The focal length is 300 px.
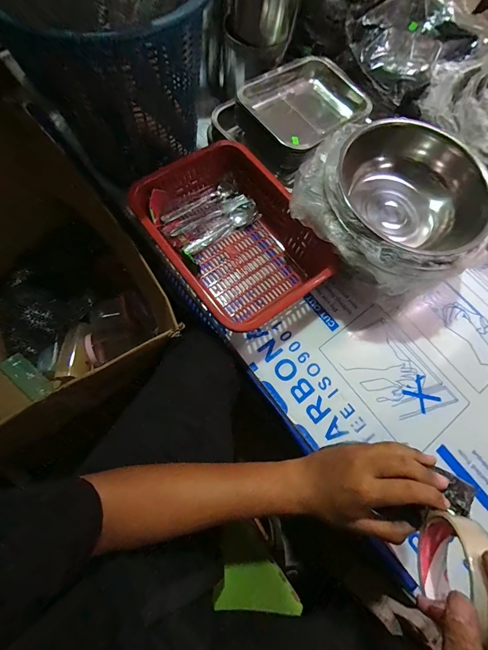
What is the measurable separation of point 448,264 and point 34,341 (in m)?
1.05

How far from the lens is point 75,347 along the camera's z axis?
3.044 ft

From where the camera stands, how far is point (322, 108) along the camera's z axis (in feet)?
2.71

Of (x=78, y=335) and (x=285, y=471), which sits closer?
(x=285, y=471)

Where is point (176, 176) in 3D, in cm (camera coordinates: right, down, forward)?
(-13.0, -28.7, 58.7)

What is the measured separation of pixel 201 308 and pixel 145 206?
21.5 centimetres

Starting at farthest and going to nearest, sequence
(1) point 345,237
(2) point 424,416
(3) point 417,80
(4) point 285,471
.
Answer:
(3) point 417,80 > (2) point 424,416 > (1) point 345,237 > (4) point 285,471

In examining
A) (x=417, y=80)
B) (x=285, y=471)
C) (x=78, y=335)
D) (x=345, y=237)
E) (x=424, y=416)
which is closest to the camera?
(x=285, y=471)

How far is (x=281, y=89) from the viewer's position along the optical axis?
0.64 meters

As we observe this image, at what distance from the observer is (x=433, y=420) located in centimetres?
53.6

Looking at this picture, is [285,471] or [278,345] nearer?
[285,471]

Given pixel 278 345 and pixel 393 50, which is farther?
pixel 393 50

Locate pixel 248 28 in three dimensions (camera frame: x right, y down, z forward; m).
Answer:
(0.009, -0.615, 0.632)

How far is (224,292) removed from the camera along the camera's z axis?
59.1cm

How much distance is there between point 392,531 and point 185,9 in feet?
2.17

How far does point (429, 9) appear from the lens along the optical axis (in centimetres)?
61.6

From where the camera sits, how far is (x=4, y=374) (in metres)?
0.82

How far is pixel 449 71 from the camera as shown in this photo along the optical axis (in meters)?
0.60

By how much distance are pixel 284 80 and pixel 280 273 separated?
0.42 m

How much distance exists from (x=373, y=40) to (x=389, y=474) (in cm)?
83.3

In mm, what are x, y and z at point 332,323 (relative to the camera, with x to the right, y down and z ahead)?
(168, -2, 579)

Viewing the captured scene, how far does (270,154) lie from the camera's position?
634 mm

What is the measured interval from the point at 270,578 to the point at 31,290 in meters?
0.93
